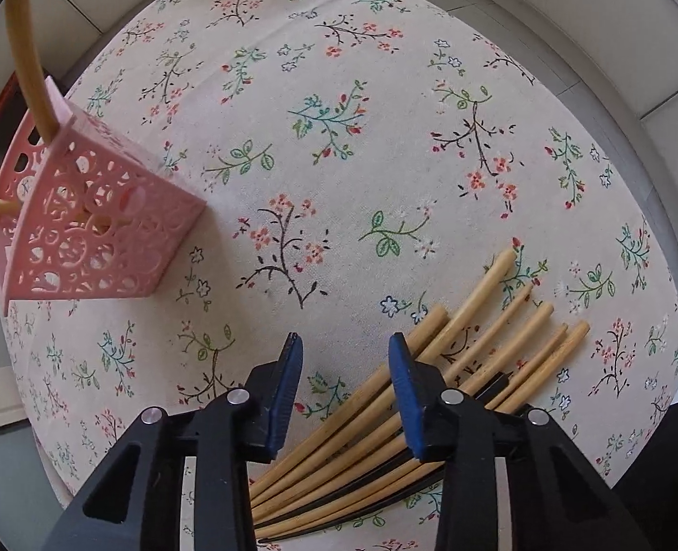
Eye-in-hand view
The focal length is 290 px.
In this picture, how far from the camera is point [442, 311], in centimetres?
Estimated at 13.0 centimetres.
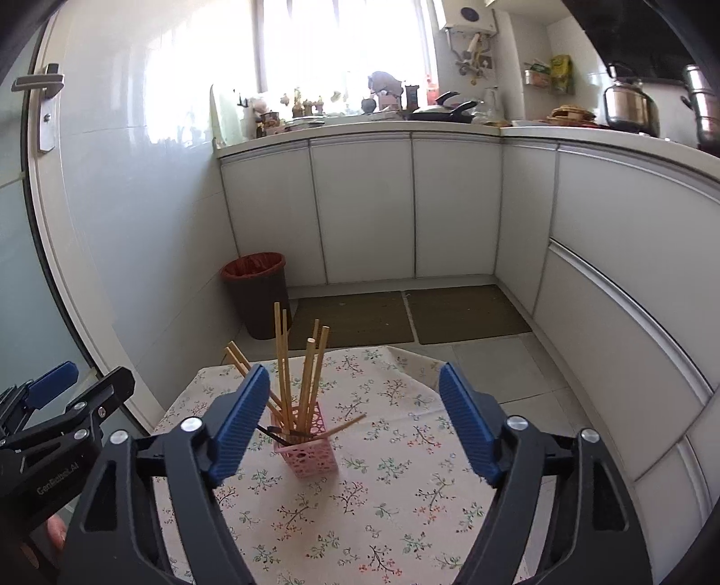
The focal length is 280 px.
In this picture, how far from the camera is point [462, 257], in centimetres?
Estimated at 120.9 centimetres.
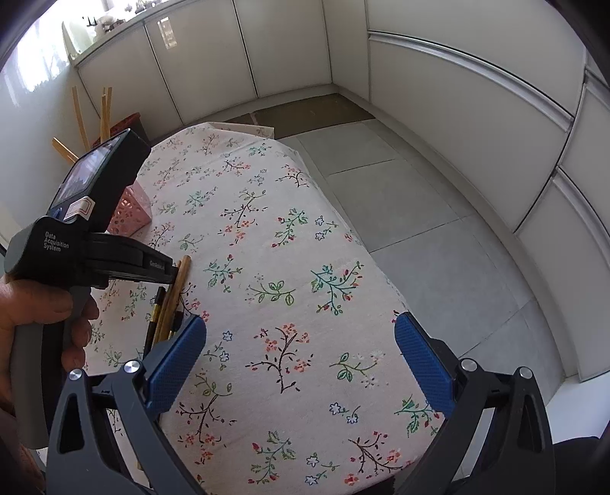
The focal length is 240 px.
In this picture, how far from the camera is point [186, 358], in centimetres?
Estimated at 8.5 centimetres.
